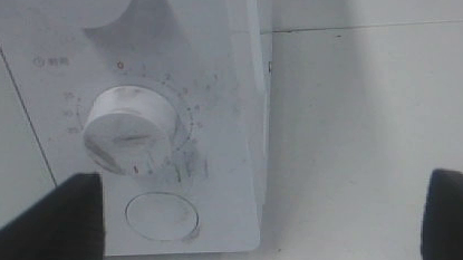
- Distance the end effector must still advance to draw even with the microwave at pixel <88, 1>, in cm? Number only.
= 8.6
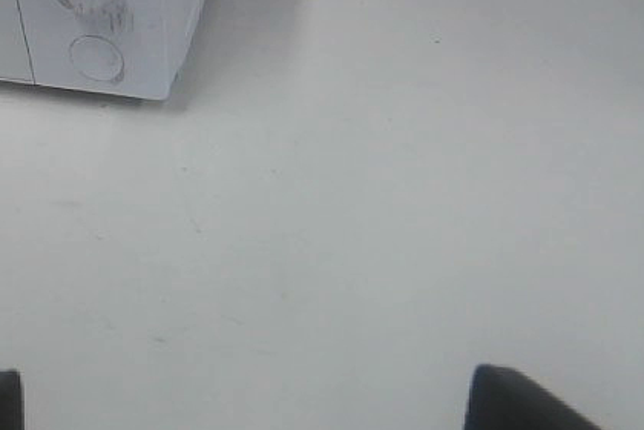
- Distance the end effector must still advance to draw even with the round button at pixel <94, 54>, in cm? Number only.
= 40.7
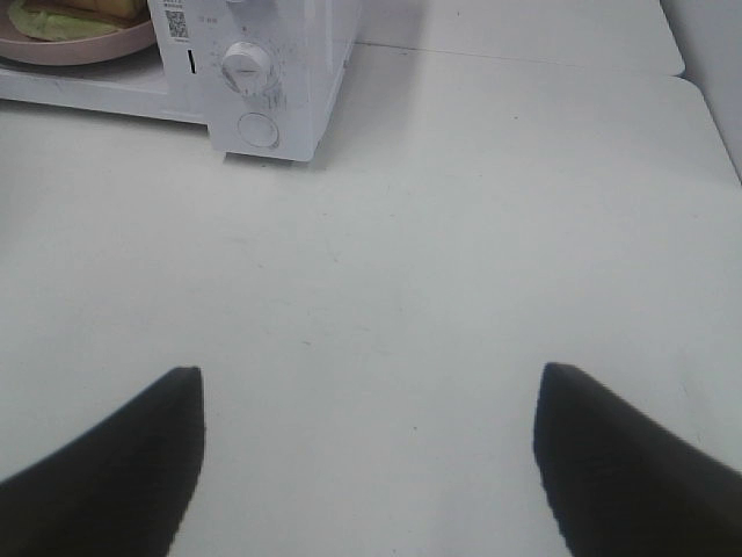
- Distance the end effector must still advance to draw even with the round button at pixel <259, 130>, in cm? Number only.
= 40.8
